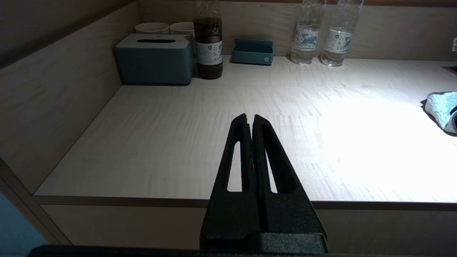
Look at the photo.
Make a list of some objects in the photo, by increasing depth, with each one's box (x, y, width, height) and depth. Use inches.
light blue cloth: [0, 193, 48, 64], 13.6 in
dark brown bottle: [194, 0, 29, 79], 19.9 in
teal tissue box: [114, 34, 79, 50], 20.2 in
clear water bottle: [291, 0, 35, 65], 23.6 in
clear water bottle: [321, 0, 42, 66], 23.7 in
white paper cup: [135, 22, 35, 12], 24.4 in
white paper cup: [170, 22, 24, 13], 25.0 in
small teal tray: [232, 39, 42, 26], 26.9 in

